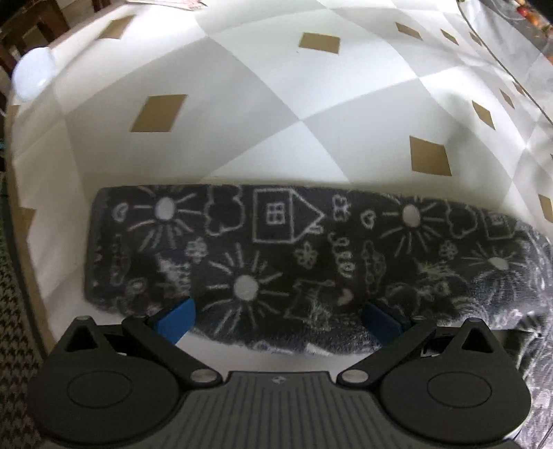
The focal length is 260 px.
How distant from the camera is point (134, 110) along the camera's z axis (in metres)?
0.188

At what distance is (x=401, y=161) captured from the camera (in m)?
0.193

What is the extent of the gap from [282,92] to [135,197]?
0.480 ft

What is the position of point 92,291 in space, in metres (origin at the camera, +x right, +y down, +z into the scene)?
(-0.135, 0.037, 0.148)

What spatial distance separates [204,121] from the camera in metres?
0.186

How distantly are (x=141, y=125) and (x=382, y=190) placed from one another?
8.05 inches

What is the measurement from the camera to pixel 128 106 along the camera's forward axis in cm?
18.9

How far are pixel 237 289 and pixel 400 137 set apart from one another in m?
0.187

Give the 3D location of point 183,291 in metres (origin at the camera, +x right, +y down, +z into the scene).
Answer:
(-0.059, 0.032, 0.149)

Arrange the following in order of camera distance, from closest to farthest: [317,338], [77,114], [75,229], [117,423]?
[117,423], [317,338], [75,229], [77,114]

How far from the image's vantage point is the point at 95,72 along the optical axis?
187mm

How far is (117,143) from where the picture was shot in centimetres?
17.9

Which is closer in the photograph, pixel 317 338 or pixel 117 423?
pixel 117 423

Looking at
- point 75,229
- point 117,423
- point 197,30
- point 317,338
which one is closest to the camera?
point 117,423

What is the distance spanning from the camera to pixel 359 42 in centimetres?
23.1

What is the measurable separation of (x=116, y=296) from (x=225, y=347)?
8.2cm

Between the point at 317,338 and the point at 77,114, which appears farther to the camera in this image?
the point at 77,114

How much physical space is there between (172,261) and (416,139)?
0.228 m

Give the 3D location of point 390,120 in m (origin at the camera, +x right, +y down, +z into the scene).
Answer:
(0.102, -0.110, 0.205)

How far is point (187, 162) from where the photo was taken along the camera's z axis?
0.175 m

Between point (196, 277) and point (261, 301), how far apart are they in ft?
0.138

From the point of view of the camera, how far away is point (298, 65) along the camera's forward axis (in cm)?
20.7
